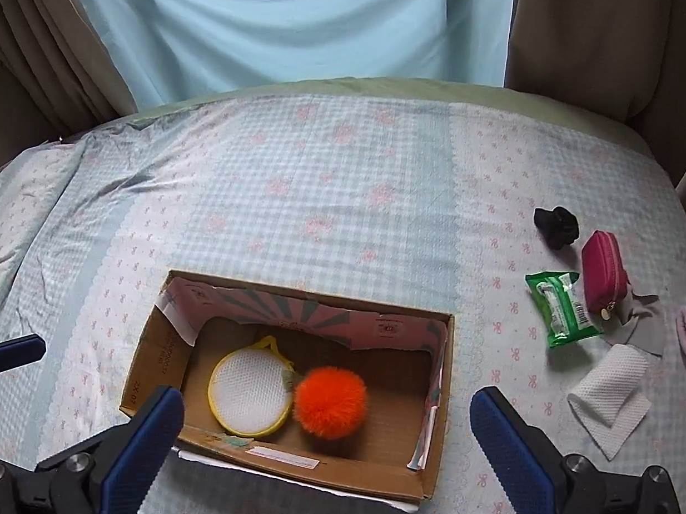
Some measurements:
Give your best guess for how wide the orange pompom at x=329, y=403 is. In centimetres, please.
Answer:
roughly 7.3 centimetres
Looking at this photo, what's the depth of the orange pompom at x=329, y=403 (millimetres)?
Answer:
The orange pompom at x=329, y=403 sits about 320 millimetres away.
